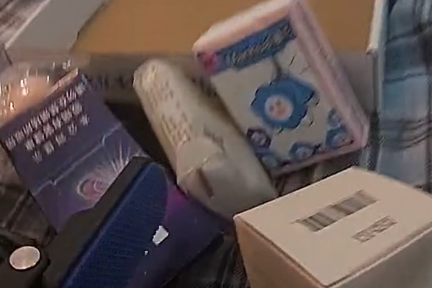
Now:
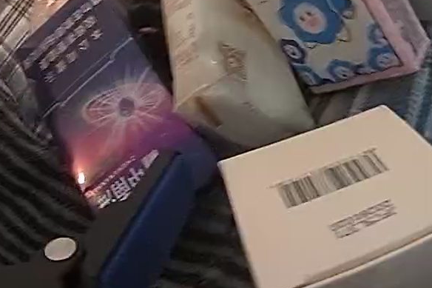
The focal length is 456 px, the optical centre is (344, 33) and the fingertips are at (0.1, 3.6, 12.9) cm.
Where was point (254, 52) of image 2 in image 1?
[228, 139]
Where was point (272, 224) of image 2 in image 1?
[306, 244]
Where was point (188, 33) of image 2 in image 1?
[181, 118]
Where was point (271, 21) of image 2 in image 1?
[241, 113]
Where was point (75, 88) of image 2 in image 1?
[67, 167]
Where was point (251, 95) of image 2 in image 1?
[238, 170]
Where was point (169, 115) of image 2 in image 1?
[167, 188]
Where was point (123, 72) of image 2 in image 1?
[117, 153]
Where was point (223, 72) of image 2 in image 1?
[217, 149]
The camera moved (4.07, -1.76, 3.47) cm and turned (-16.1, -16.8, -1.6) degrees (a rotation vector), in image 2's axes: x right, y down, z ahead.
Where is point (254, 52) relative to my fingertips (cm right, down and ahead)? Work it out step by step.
Match in image 1: (228, 139)
Lens distortion: small
Without the rotation = (228, 139) rotated by (16.1, 16.8, 1.6) degrees = (365, 6)
Parallax in x = 365 - 254 = 111 px
Pixels from centre = 365 - 344 = 21 px
Depth = (focal length · move right - pixels from centre · move ahead) / parallax = (456 · 4.07 - 21 · 3.47) / 111 = (1855.92 - 72.87) / 111 = 1783.05 / 111 = 16.1 cm
Right of the camera = (x - centre x) · depth / focal length = (254 - 344) · 16.1 / 456 = -3.2 cm
Down from the camera = (y - centre y) · depth / focal length = (52 - 33) · 16.1 / 456 = 0.7 cm
From the fingertips = (right, down, depth) - fingertips = (-3.2, 0.7, 16.1) - (0.1, 3.6, 12.9) = (-3.3, -2.9, 3.2) cm
Between the fingers? no
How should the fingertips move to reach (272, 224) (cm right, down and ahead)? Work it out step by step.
Match in image 1: (306, 244)
Lens distortion: noticeable, but triangulation still works here
Without the rotation = (306, 244) rotated by (16.1, 16.8, 1.6) degrees = (436, 105)
Parallax in x = 436 - 272 = 164 px
Pixels from centre = 436 - 344 = 92 px
Depth = (focal length · move right - pixels from centre · move ahead) / parallax = (456 · 4.07 - 92 · 3.47) / 164 = (1855.92 - 319.24) / 164 = 1536.68 / 164 = 9.4 cm
Right of the camera ≈ -1.6 cm
Down from the camera ≈ 4.2 cm
From the fingertips = (right, down, depth) - fingertips = (-1.6, 4.2, 9.4) - (0.1, 3.6, 12.9) = (-1.7, 0.6, -3.5) cm
Between the fingers? maybe
